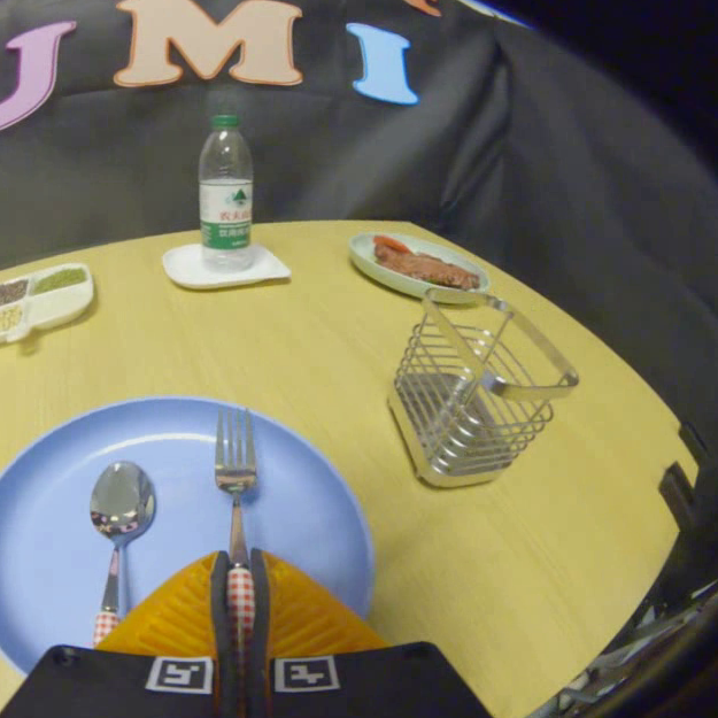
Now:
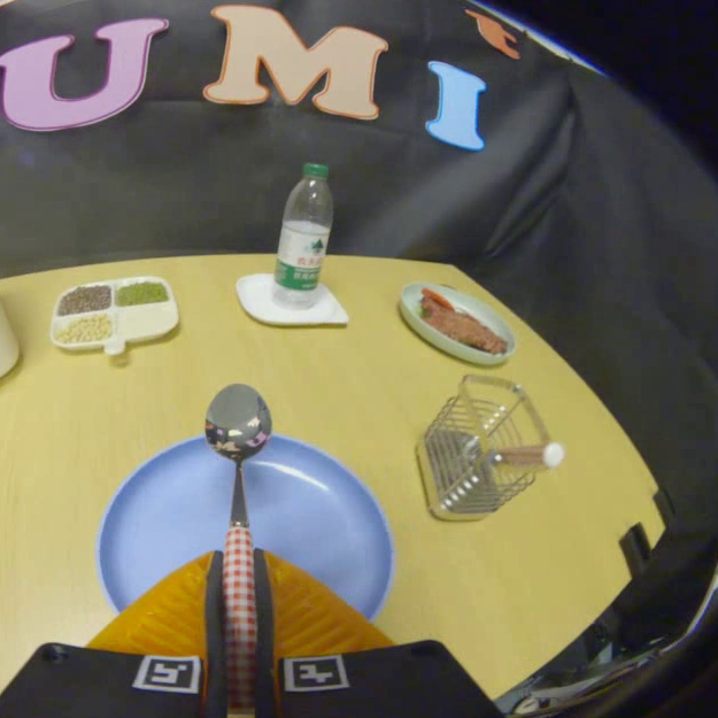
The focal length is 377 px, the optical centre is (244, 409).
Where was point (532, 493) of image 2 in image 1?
[547, 440]
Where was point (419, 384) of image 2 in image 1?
[384, 330]
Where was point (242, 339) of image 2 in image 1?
[168, 309]
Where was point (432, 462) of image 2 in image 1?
[411, 414]
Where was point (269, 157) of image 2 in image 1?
[191, 134]
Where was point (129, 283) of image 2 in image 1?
[48, 273]
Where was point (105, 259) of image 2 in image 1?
[33, 258]
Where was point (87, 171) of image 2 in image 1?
[7, 173]
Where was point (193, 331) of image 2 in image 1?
[112, 308]
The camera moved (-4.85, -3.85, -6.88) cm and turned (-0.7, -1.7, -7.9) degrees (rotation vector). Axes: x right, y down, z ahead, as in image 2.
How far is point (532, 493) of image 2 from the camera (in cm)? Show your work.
In image 1: (547, 440)
Lens distortion: too large to triangulate
Depth by eye ≈ 30.6 cm
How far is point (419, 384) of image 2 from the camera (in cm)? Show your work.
In image 1: (384, 330)
Lens distortion: too large to triangulate
Depth by eye ≈ 41.8 cm
